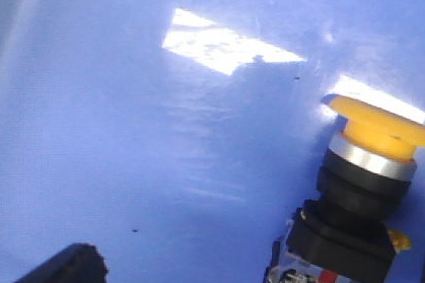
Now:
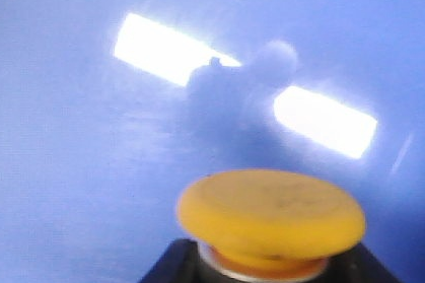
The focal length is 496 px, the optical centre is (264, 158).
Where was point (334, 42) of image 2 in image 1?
out of view
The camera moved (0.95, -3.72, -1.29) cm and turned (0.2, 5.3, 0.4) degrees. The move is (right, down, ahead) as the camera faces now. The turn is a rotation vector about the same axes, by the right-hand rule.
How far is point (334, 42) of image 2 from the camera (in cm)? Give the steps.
Same point in image 1: out of view, so can't triangulate
Depth by eye ≈ 18.8 cm
